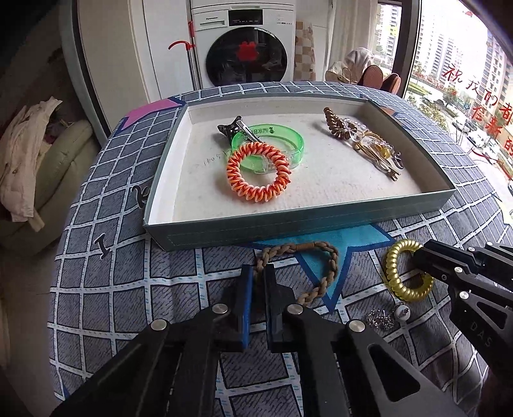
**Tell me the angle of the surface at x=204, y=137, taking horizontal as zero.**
Around 2°

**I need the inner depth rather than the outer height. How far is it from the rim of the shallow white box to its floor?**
Around 3.1 cm

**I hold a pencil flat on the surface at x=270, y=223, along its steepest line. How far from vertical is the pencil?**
Around 1°

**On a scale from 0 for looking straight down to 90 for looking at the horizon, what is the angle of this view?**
Around 39°

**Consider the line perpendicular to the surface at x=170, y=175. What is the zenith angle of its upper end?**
Around 84°

